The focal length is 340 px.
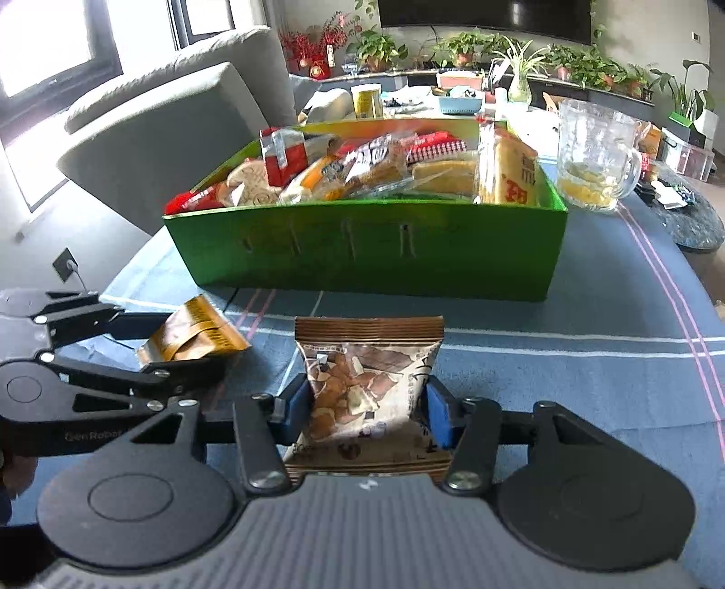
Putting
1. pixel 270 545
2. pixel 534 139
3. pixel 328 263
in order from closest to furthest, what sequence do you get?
pixel 270 545 < pixel 328 263 < pixel 534 139

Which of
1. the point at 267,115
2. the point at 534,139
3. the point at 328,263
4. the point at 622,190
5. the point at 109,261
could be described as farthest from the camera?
the point at 109,261

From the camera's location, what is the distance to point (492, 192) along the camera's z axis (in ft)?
0.61

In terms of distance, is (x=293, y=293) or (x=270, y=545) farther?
(x=293, y=293)

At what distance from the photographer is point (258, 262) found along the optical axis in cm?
22.8

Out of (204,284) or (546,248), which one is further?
(204,284)

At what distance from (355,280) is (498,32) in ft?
8.31

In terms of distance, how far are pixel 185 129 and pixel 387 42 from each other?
6.384 ft

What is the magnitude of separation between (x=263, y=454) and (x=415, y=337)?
0.09m

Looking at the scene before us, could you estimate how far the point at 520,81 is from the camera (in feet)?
2.97

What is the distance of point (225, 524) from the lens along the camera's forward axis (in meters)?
0.04

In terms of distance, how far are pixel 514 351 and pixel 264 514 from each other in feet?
0.55

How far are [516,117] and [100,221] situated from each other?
1483 millimetres

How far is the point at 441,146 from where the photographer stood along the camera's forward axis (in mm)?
246

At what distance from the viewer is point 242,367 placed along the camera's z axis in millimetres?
194

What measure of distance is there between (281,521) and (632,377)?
0.20 m

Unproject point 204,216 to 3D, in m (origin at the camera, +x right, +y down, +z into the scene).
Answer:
(-0.110, -0.059, 0.207)

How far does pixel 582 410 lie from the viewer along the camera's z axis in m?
0.14

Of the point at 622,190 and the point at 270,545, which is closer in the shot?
the point at 270,545

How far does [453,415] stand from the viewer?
0.09 metres

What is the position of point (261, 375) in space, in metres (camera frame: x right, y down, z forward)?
(-0.061, 0.043, 0.188)

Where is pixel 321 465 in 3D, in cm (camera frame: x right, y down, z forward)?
(-1.6, 6.0, 11.4)

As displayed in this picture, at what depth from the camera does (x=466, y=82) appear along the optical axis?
0.99 metres
